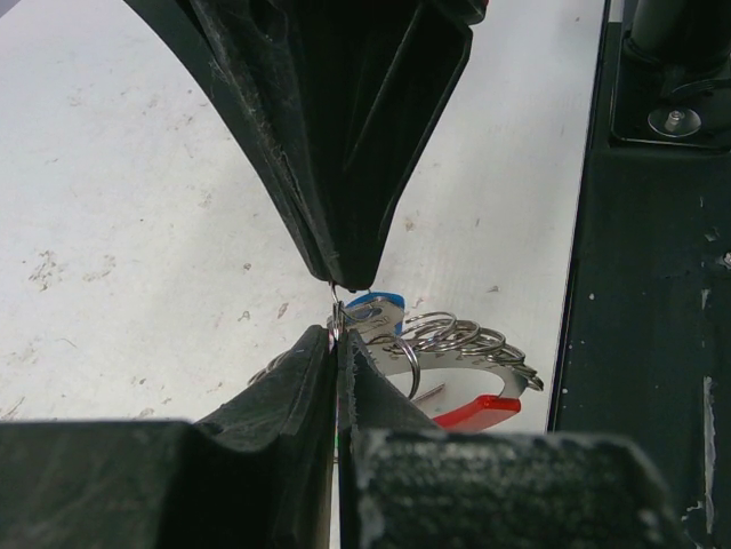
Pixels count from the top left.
From the camera, how far is point [443, 195]?
(A) 0.700 metres
(B) 0.329 metres

(B)

How far is point [644, 431] from me, looking through this camera?
(A) 0.229 metres
(B) 0.114 metres

(A)

What depth would a depth sensor at the camera report for point [436, 413]?
(A) 0.117 metres
(B) 0.249 metres

(B)

Give me the depth of point [32, 355].
(A) 0.123 metres
(B) 0.311 metres
(C) 0.195 metres

(B)

Depth estimate for point [427, 240], please.
(A) 0.310 metres
(B) 0.488 metres

(A)

What's the distance to point [119, 488] from the camera position?
(A) 0.030 metres
(B) 0.065 metres

(A)

Depth to point [208, 162], please.
(A) 0.387 metres
(B) 0.201 metres

(A)

what is distance between point [436, 413] and point [443, 195]
(A) 0.255 metres
(B) 0.147 metres

(B)

